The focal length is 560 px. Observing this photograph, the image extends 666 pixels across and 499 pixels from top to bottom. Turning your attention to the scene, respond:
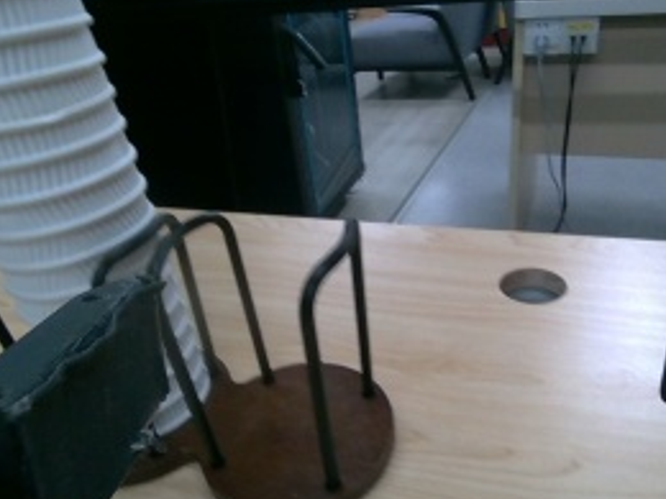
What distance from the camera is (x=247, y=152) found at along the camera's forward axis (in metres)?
1.566

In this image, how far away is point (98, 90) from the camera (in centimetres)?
25.0

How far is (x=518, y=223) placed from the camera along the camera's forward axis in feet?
5.570

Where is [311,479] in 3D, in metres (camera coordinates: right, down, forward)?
(-0.010, 0.115, 0.274)

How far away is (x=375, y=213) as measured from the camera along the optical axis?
2051 millimetres

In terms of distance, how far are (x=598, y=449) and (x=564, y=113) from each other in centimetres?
131.3

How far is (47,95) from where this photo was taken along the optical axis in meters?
0.230

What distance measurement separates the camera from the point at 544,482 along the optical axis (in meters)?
0.265

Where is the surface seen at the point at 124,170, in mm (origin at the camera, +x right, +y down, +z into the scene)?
(-96, -36, 263)

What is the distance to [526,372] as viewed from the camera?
334mm

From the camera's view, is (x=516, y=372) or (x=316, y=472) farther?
(x=516, y=372)

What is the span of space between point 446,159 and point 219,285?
2.094 metres

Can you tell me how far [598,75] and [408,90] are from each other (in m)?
2.263

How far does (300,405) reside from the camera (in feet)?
1.046

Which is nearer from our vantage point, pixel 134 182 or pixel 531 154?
pixel 134 182

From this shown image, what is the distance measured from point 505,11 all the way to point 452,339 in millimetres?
3813

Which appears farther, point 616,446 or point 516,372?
point 516,372
